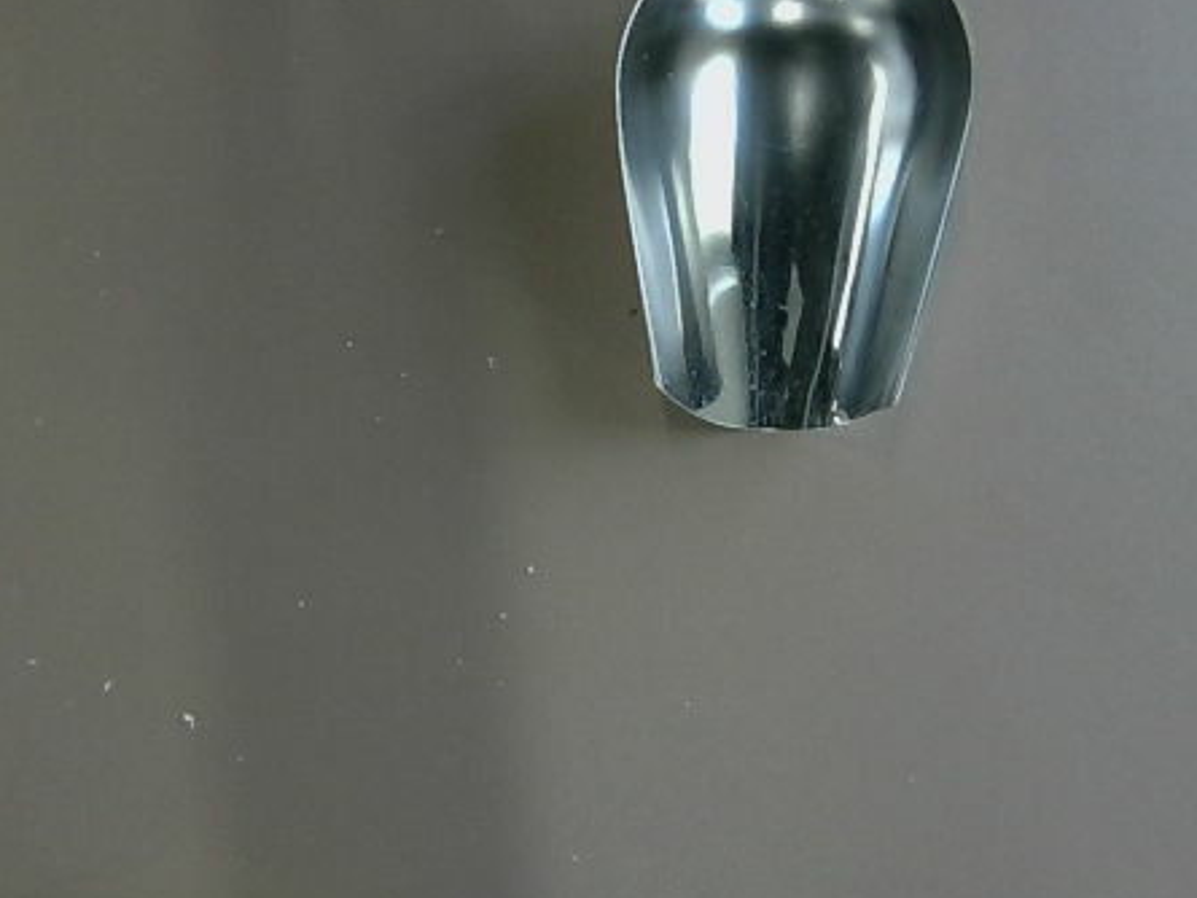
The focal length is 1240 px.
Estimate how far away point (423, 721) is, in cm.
37.3
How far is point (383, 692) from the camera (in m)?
0.373
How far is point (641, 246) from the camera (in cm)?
34.7
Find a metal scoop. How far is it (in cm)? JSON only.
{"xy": [794, 197], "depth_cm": 34.9}
